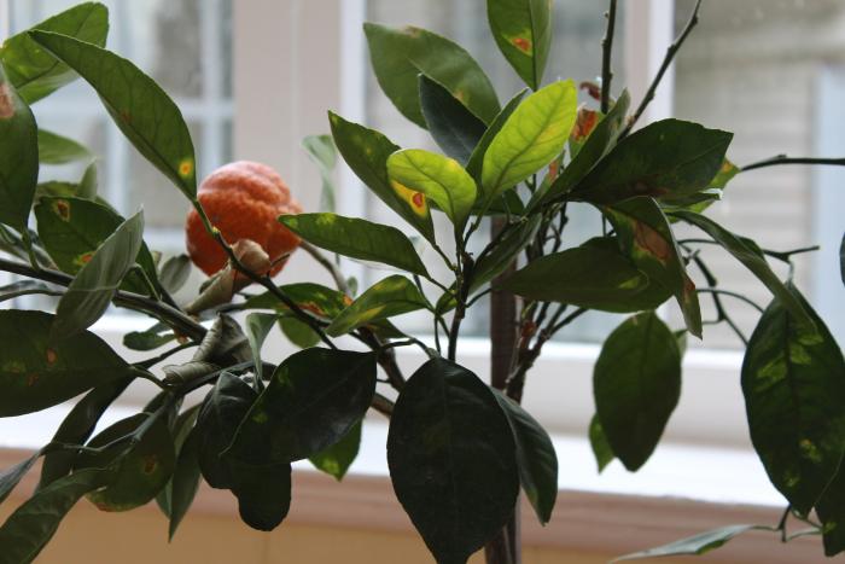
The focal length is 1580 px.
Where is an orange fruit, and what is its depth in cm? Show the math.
Position in the image: (242, 214)
Edges: (187, 249), (286, 186)
Apparent span = √((286 - 187)² + (249 - 186)²) = 117 px
Physical span ≈ 5.7 cm
Depth = focal length · physical span / apparent span = 1580 · 5.7 / 117 = 77.0 cm
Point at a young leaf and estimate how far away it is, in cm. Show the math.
Position in the image: (133, 106)
Edges: (36, 30), (196, 195)
Apparent span = √((196 - 36)² + (195 - 30)²) = 230 px
Physical span ≈ 9.3 cm
Depth = focal length · physical span / apparent span = 1580 · 9.3 / 230 = 63.9 cm
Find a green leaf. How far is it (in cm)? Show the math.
Position in the image: (588, 279)
Edges: (510, 277), (670, 294)
Apparent span = √((670 - 510)² + (294 - 277)²) = 161 px
Physical span ≈ 6.8 cm
Depth = focal length · physical span / apparent span = 1580 · 6.8 / 161 = 66.7 cm
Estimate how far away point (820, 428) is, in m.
0.68
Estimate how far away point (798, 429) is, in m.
0.68
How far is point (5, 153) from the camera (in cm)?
64.7
